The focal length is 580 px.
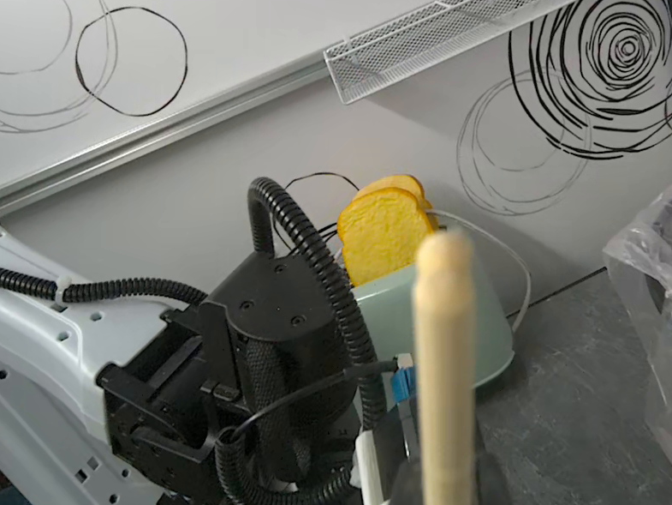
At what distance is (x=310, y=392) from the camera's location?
0.269 meters

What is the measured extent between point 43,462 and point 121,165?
1.144 feet

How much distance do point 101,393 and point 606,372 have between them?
0.499 m

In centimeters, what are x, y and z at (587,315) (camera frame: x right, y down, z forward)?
(31.8, 7.5, 69.6)

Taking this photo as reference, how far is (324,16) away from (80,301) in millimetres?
441

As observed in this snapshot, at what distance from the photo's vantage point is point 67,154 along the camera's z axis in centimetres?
73.3

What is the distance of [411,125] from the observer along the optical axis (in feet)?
2.433

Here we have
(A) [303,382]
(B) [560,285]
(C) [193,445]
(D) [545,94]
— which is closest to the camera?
(A) [303,382]

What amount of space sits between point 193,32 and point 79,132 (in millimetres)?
170

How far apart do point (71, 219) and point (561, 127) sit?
63.2 centimetres

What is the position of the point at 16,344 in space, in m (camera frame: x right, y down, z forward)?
(-0.172, 0.043, 0.372)

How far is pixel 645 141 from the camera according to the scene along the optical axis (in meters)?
0.758

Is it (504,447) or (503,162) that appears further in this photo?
(503,162)

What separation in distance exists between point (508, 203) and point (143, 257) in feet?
1.582

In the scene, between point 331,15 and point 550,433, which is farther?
point 331,15

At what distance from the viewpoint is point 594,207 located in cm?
79.3

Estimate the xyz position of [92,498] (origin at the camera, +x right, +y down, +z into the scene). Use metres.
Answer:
(-0.171, 0.163, 0.500)

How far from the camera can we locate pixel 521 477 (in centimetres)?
56.9

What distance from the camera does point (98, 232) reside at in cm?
77.3

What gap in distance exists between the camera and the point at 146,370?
34.4cm

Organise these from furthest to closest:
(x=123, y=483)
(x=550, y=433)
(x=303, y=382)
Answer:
1. (x=550, y=433)
2. (x=123, y=483)
3. (x=303, y=382)

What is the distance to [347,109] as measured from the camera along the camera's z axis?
2.389 feet
